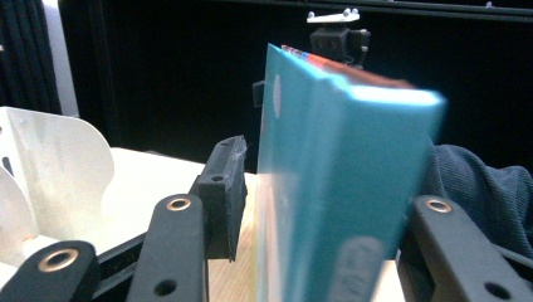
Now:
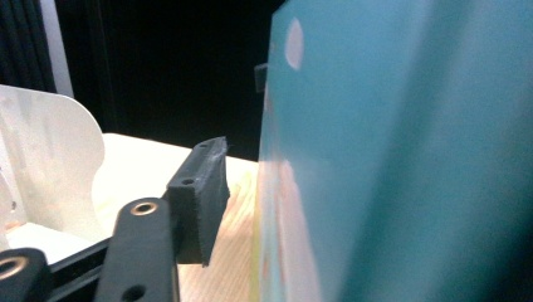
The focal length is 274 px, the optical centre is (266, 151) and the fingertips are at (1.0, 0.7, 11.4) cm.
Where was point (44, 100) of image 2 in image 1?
[57, 121]
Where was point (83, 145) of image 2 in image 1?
[93, 162]
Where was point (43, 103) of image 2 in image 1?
[56, 125]
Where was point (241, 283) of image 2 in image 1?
[242, 292]
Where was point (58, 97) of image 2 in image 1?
[70, 119]
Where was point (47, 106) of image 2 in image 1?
[59, 127]
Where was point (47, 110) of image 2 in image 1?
[59, 131]
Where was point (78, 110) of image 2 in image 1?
[88, 130]
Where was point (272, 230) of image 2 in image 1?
[266, 240]
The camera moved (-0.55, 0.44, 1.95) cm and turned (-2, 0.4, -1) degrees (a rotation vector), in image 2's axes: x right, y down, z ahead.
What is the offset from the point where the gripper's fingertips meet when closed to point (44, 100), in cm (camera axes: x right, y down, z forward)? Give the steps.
In image 1: (57, 121)
Lens distortion: small
With the camera's turn undone = (57, 121) rotated by (2, -0.4, 1) degrees = (54, 107)
Shift in x = 54 - 44 = 10 px
Pixels from centre = 54 - 266 = -212 px
Depth = (focal length × move right - pixels from centre × move ahead) / shift = (274 × (-0.55) - (-212) × 1.95) / 10 = (-150.7 - (-413.4)) / 10 = 262.7 / 10 = 26.3 cm
Right of the camera ≈ -21.6 cm
Down from the camera ≈ -5.0 cm
From the fingertips = (right, down, depth) - fingertips = (-21.6, -5.0, 26.3) - (1.0, 0.7, 11.4) = (-22.6, -5.7, 14.9) cm
Between the fingers? no
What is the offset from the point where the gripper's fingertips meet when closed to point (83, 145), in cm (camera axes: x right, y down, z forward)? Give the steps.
In image 1: (93, 162)
Lens distortion: small
With the camera's turn undone = (93, 162) rotated by (2, -0.4, 1) degrees = (90, 149)
Shift in x = 90 - 83 = 7 px, too small to triangulate
Depth ≈ 26.2 cm
Right of the camera ≈ -17.7 cm
Down from the camera ≈ -0.6 cm
From the fingertips = (right, down, depth) - fingertips = (-17.7, -0.6, 26.2) - (1.0, 0.7, 11.4) = (-18.7, -1.3, 14.8) cm
Between the fingers? no
